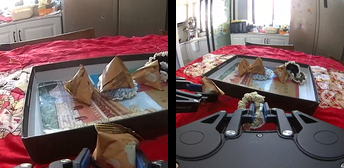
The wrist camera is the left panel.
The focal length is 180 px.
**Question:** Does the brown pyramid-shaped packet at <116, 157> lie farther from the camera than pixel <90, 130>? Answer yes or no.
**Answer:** No

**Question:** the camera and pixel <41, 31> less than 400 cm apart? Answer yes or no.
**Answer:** Yes

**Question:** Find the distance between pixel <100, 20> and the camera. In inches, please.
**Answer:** 57.7 in

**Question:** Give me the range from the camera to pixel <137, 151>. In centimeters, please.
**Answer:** 12.9 cm

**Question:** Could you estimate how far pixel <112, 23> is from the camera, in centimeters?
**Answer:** 148.8 cm

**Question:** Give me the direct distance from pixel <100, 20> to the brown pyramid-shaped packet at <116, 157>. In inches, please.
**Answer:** 57.6 in

